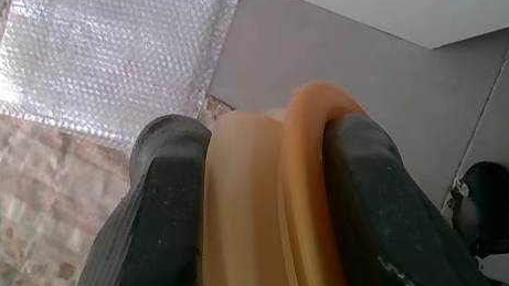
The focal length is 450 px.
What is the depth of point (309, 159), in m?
0.08
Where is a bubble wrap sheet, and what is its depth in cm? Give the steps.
Pixel: (116, 28)
Edges: (9, 10), (212, 72)
Apparent size = √((212 - 9)² + (72 - 10)²) = 212 px
True size ≈ 31.0 cm
Distance = focal length × true size / apparent size = 450 × 31.0 / 212 = 65.8 cm
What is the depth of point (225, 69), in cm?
64.0
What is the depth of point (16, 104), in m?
0.65
